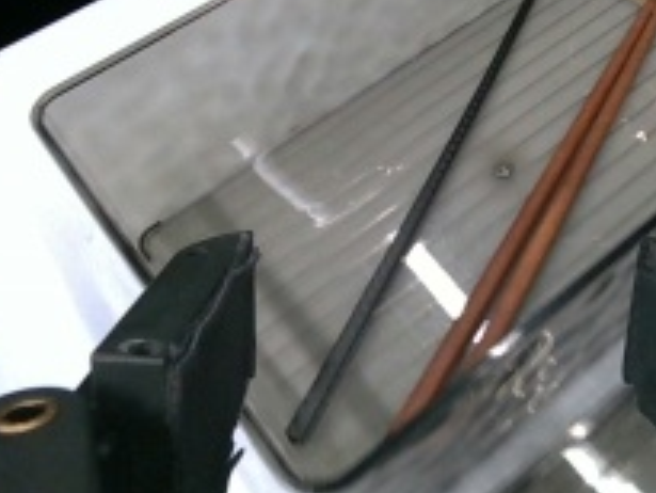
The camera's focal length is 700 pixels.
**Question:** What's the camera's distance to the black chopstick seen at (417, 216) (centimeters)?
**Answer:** 26.1

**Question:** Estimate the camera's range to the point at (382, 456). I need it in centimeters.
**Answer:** 14.0

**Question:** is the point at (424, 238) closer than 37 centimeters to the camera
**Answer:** yes

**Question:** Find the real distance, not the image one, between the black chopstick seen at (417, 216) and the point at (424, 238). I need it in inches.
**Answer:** 0.4

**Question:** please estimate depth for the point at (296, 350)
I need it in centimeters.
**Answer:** 24.2

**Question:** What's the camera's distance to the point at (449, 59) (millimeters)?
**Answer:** 303

